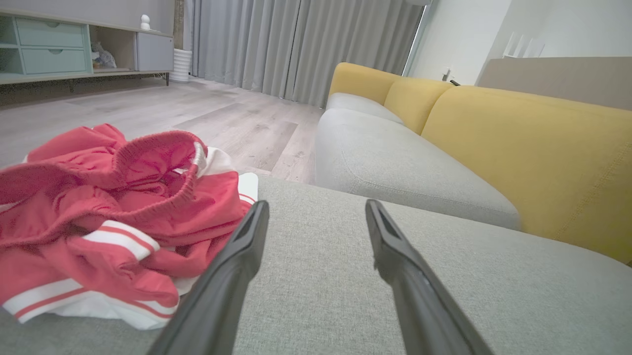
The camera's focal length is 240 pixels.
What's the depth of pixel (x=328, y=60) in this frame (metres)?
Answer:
3.3 m
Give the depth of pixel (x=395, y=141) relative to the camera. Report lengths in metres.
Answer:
1.0 m
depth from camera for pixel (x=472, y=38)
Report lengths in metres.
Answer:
1.8 m
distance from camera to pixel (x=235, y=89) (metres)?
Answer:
3.2 m
